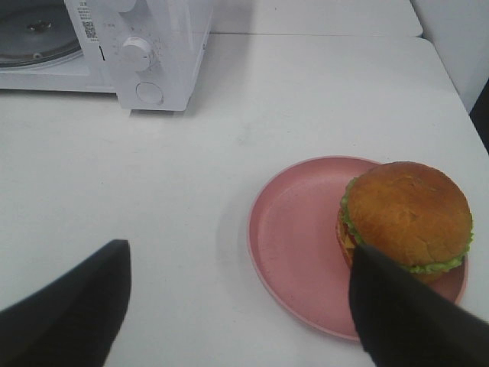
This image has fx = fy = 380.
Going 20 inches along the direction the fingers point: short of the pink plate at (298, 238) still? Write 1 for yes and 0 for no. 0
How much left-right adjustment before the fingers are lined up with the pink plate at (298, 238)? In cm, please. Just about 5.9 centimetres to the right.
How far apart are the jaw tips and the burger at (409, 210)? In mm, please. Around 212 millimetres to the burger at (409, 210).
